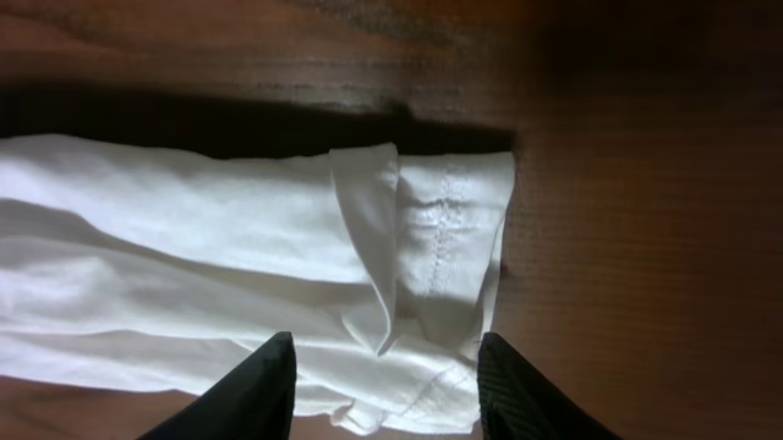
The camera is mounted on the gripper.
Prompt: Shift the hand to face the white cloth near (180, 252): how much over and up or down in inches?
Response: left: 2.7; up: 0.3

